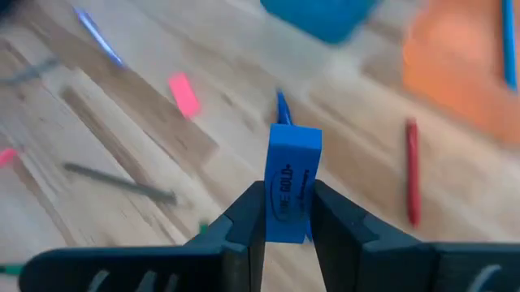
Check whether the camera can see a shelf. no
